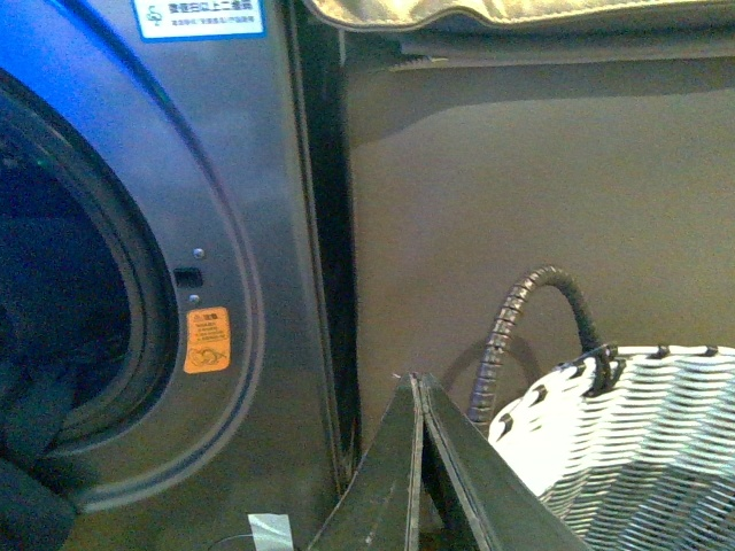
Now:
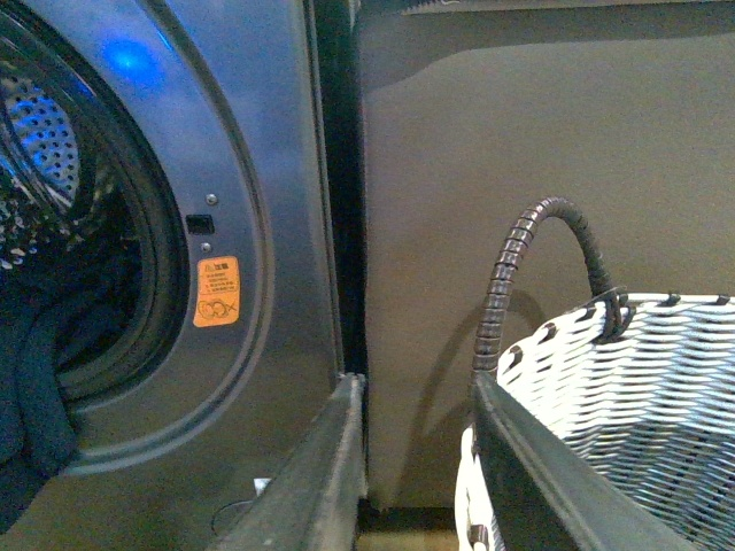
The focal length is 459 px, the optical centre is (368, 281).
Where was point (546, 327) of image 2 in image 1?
[536, 390]
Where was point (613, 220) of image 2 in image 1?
[604, 268]
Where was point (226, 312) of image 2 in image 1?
[217, 359]
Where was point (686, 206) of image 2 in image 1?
[676, 254]
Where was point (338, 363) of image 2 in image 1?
[330, 405]
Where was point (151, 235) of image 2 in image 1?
[138, 287]
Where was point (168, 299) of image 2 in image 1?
[157, 346]
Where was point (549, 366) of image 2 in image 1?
[540, 426]
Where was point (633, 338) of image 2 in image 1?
[623, 388]
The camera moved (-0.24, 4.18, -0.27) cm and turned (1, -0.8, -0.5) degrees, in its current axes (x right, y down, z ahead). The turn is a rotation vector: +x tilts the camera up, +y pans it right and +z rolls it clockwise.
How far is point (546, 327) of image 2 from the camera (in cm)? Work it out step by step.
In image 1: (536, 390)
Lens distortion: small
With the camera's turn undone = (536, 390) rotated by (-1, 0.8, 0.5) degrees = (543, 401)
Disparity in y = 401 − 327 = 74 px
Pixels from centre = 401 − 281 = 120 px
Depth = (focal length × move down − pixels from centre × move ahead) / disparity = (459 × 4.18 − 120 × (-0.27)) / 74 = (1918.62 − (-32.4)) / 74 = 1951.02 / 74 = 26.4 cm
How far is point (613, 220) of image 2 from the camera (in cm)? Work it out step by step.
In image 1: (604, 268)
Lens distortion: small
With the camera's turn undone = (604, 268) rotated by (-1, 0.8, 0.5) degrees = (612, 278)
Disparity in y = 278 − 220 = 58 px
Pixels from centre = 278 − 281 = -3 px
Depth = (focal length × move down − pixels from centre × move ahead) / disparity = (459 × 4.18 − (-3) × (-0.27)) / 58 = (1918.62 − 0.81) / 58 = 1917.81 / 58 = 33.1 cm
